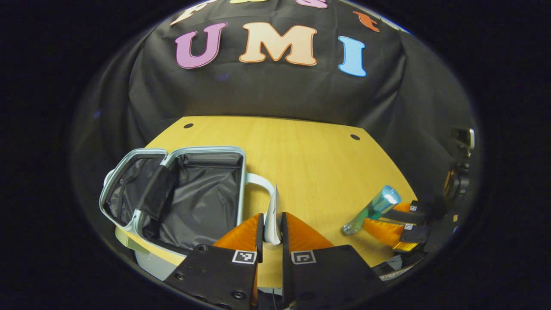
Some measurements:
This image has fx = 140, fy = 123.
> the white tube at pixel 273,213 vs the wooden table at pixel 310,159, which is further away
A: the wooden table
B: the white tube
A
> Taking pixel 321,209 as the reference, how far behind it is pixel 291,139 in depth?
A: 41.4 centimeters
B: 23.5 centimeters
B
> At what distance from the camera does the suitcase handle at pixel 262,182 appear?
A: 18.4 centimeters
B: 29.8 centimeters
B
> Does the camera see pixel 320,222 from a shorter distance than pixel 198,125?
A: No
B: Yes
B
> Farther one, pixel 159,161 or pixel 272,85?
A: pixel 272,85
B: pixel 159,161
A
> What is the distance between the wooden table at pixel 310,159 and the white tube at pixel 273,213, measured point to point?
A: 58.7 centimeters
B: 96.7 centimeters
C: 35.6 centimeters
C
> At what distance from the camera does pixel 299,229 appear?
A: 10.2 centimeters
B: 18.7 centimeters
A
